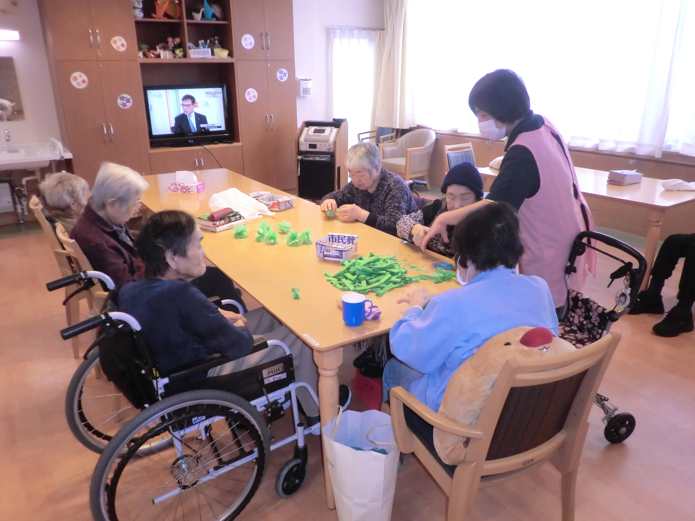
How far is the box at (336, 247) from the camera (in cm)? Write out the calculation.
Opposite edges: (316, 247), (357, 247)
Actual span ~ 18.4 cm
Span in the image = 357 - 316 = 41 px
Focal length ~ 520 px
Distance = focal length * actual span / span in the image = 520 * 18.4 / 41 = 233.4 cm
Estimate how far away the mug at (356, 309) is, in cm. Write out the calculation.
Opposite edges: (355, 292), (355, 326)
Actual span ~ 10.8 cm
Span in the image = 326 - 292 = 34 px
Distance = focal length * actual span / span in the image = 520 * 10.8 / 34 = 165.2 cm
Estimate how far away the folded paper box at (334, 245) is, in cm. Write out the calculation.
Opposite edges: (316, 246), (357, 246)
Actual span ~ 18.3 cm
Span in the image = 357 - 316 = 41 px
Distance = focal length * actual span / span in the image = 520 * 18.3 / 41 = 232.1 cm
